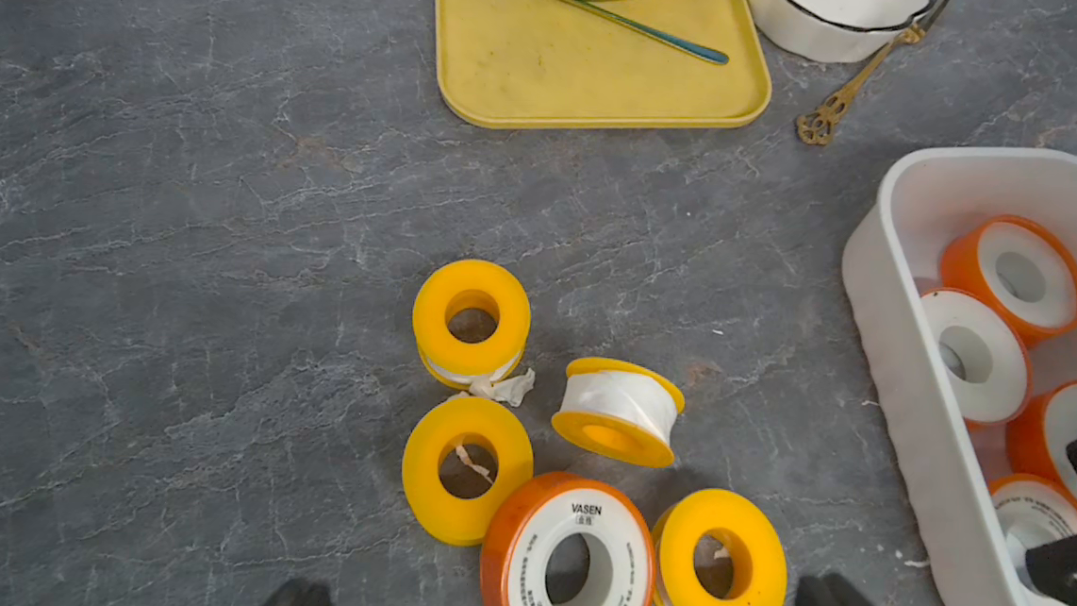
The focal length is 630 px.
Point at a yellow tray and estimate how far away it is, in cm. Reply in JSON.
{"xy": [532, 62], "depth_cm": 41.9}
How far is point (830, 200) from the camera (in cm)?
40.5
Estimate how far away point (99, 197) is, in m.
0.342
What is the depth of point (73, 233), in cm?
33.1
